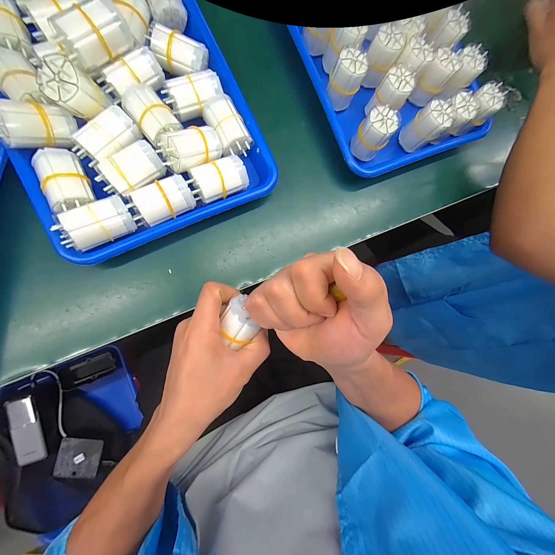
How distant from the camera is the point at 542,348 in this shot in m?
0.433

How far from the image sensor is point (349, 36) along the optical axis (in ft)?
0.960

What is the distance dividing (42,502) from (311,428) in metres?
0.541

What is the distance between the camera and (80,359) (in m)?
0.525

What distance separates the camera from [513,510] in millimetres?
194

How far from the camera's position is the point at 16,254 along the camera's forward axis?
25.7cm

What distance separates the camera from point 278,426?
361mm

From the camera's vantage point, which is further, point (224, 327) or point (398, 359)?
point (398, 359)

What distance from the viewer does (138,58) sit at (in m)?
0.258

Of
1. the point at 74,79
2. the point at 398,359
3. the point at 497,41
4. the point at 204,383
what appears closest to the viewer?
the point at 204,383

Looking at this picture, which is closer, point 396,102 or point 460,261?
point 396,102

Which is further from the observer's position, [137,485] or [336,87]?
[336,87]

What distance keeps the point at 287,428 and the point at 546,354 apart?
47.7 centimetres

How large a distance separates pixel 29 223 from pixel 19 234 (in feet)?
0.047

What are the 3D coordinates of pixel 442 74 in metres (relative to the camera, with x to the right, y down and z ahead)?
(0.214, -0.263, 0.317)

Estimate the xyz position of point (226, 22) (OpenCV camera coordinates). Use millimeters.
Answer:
(-65, -325, 312)

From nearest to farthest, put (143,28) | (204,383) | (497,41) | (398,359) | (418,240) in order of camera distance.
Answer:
(204,383), (143,28), (497,41), (418,240), (398,359)

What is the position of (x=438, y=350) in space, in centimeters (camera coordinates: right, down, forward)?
(44.2, 20.2, 67.3)

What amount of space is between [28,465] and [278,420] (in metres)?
0.513

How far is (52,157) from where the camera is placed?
0.239 metres

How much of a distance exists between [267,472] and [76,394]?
0.484m

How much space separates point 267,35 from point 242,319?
0.377 meters

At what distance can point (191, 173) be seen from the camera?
0.856 feet
